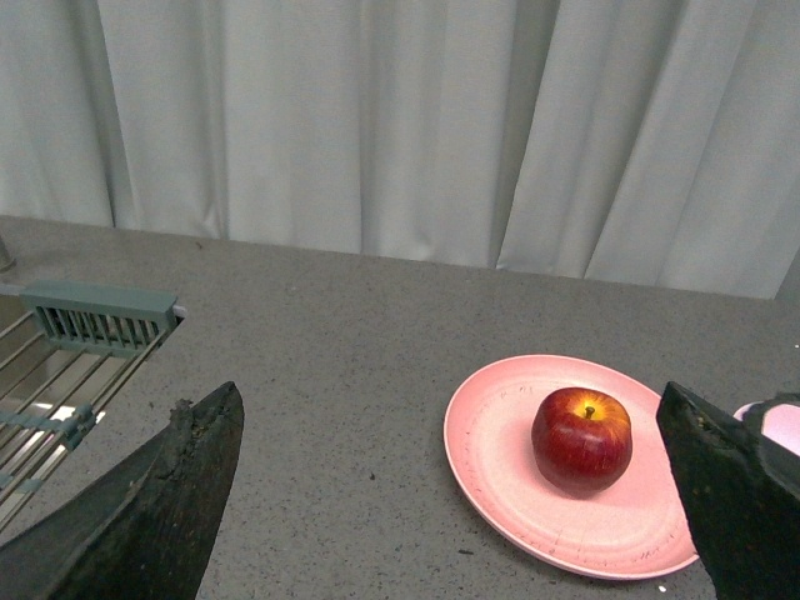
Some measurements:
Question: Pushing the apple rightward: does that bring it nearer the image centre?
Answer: no

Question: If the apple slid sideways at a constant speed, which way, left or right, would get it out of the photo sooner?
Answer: right

